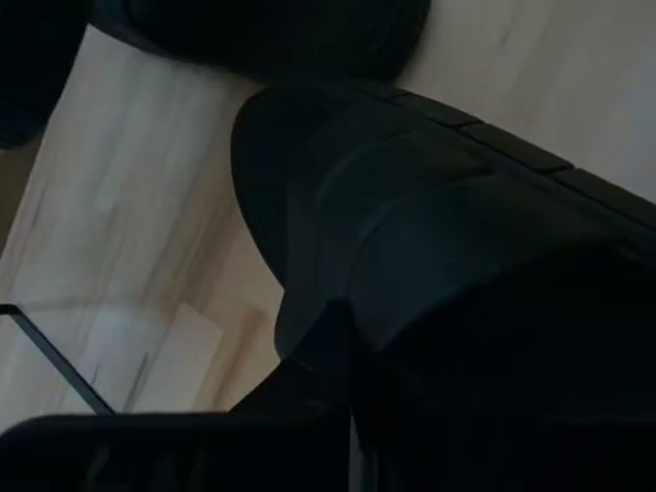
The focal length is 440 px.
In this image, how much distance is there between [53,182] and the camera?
367 millimetres

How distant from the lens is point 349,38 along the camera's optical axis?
21.6cm

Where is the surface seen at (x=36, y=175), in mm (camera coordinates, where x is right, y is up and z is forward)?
(-256, 62, 379)

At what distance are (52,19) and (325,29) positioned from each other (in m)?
0.143

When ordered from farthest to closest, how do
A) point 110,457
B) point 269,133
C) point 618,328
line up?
point 269,133
point 618,328
point 110,457

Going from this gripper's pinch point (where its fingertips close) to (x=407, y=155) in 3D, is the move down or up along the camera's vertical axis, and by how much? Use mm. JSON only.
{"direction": "up", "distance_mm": 46}

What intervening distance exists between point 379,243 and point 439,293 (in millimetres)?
22

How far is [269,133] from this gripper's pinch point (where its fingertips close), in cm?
8.5

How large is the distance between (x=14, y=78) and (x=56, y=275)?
29.0cm

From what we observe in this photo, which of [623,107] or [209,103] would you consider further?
[209,103]

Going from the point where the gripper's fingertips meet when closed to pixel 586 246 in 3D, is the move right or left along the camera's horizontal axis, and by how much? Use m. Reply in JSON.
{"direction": "right", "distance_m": 0.047}

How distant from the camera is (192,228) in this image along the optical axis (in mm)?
297

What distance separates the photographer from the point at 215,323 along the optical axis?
28.2 centimetres

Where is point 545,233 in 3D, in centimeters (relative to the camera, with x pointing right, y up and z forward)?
(4.7, 0.3, 9.5)

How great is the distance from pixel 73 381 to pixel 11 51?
0.298 m

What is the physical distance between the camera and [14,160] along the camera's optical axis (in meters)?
0.156

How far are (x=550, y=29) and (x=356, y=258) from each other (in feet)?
0.572

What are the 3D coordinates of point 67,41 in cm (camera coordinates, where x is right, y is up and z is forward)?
(-6.9, 5.4, 11.4)

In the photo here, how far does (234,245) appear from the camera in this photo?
11.03 inches

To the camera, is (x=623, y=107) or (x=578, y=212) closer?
(x=578, y=212)

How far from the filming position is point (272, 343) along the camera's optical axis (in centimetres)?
26.2

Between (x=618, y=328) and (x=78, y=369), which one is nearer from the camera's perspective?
(x=618, y=328)

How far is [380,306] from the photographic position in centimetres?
9.9

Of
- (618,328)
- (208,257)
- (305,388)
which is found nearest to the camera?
(305,388)

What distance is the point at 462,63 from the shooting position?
0.745ft

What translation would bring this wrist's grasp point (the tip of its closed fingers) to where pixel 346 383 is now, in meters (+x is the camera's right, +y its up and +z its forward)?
(-0.005, -0.001, -0.043)

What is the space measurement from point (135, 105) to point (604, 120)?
30.2cm
